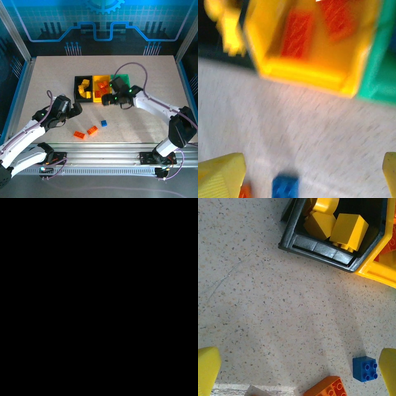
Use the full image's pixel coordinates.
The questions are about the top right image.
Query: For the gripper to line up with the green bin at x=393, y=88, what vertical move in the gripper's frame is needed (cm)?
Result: Move 1.4 centimetres up.
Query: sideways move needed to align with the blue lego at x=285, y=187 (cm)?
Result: Something like 3.6 centimetres to the left.
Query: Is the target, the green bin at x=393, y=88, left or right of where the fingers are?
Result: I'm going with right.
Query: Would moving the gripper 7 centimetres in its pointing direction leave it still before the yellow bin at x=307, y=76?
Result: Yes
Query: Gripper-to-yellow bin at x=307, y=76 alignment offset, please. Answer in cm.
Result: About 0.7 centimetres to the left and 1.6 centimetres up.
